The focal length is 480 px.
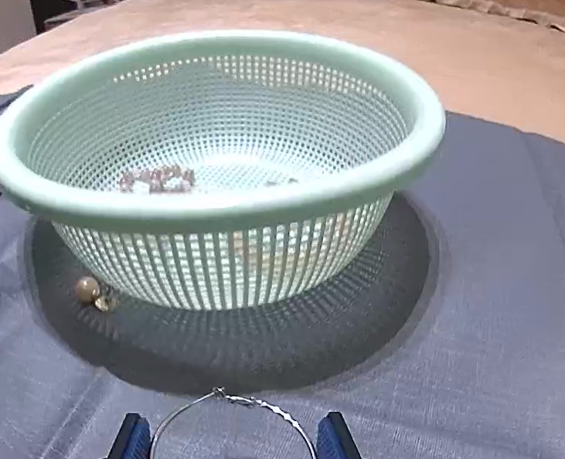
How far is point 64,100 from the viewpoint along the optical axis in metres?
0.240

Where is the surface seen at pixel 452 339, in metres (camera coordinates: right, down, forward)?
(0.073, 0.044, 0.188)

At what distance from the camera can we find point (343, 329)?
7.62 inches

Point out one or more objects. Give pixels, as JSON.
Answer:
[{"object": "thin silver hoop", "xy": [252, 402]}]

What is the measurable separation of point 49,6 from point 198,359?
2.342 m

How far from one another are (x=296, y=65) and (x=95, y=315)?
0.190m

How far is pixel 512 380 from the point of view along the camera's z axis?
0.168 m

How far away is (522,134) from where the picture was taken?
0.362 m

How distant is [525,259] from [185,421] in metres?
0.189

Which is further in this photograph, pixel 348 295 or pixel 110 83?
pixel 110 83

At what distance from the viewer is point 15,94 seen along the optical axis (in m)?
0.489

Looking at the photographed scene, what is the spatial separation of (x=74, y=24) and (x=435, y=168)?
1001mm

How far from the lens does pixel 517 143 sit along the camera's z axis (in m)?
0.347

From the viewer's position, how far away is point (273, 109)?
300 mm

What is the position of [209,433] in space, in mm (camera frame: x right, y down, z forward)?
(-24, 69, 150)

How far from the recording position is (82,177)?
25.6 centimetres

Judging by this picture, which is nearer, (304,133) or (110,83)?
(110,83)

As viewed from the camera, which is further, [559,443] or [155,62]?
[155,62]
